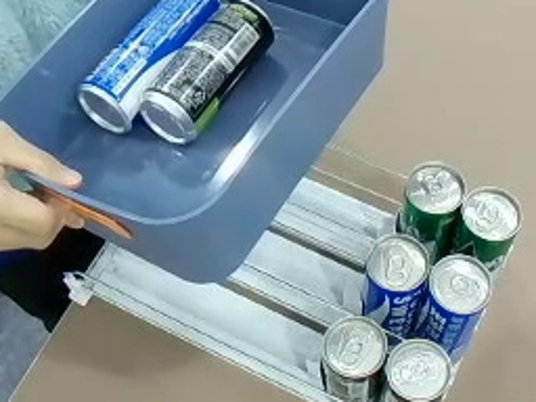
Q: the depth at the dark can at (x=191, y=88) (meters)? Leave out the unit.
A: 0.517
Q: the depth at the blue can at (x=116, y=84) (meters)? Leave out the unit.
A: 0.524
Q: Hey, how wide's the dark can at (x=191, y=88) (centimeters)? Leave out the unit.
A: 4.5
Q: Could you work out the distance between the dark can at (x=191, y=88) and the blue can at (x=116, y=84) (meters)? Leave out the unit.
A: 0.057
